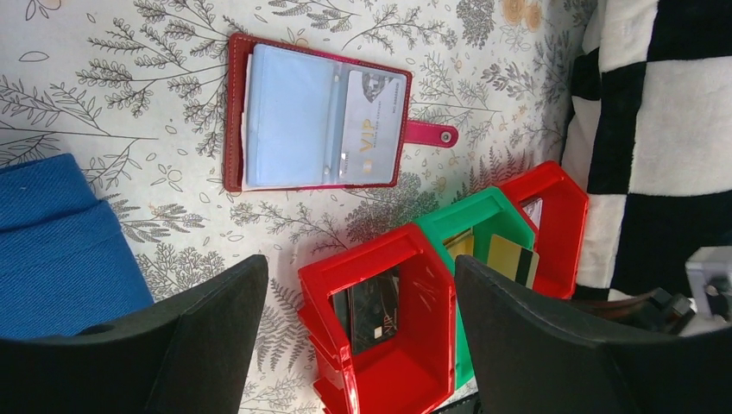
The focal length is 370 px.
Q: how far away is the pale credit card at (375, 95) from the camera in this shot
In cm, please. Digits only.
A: 30.3
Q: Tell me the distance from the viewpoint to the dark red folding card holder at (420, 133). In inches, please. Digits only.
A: 13.8
